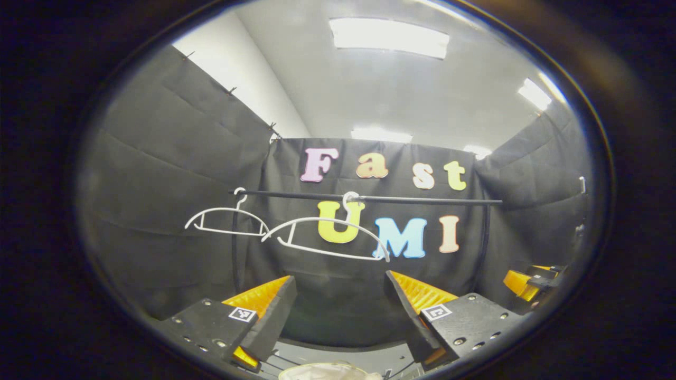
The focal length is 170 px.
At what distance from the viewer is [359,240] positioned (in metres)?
1.024

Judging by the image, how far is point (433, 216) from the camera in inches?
37.73

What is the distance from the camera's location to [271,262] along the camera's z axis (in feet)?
3.274

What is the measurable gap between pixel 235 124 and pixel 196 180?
0.639 m

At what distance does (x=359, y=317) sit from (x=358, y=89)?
299.2 centimetres

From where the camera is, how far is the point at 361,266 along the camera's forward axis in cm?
94.0

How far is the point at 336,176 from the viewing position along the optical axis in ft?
4.328

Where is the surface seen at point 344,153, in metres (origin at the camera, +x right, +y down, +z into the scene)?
(0.046, -0.358, 1.387)

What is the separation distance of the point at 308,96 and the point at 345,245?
2.646m

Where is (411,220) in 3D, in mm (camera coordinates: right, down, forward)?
(467, 216, 1001)

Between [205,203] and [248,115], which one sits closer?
[205,203]

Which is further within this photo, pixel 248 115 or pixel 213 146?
pixel 248 115

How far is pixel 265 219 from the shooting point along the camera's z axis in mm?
1190

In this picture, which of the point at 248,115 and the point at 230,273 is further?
the point at 248,115

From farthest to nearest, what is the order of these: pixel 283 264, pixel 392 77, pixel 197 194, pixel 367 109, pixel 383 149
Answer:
pixel 367 109 > pixel 392 77 > pixel 383 149 > pixel 283 264 > pixel 197 194

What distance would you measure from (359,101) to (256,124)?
5.647ft

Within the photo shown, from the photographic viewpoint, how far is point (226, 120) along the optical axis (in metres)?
0.987

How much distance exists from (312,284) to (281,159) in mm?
1191

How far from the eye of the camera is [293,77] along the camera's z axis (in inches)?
79.05

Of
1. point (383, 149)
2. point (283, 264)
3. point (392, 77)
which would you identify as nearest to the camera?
point (283, 264)

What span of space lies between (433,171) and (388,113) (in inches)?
73.19

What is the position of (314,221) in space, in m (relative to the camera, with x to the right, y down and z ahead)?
(-0.163, 0.236, 1.115)

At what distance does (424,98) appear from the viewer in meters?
1.891
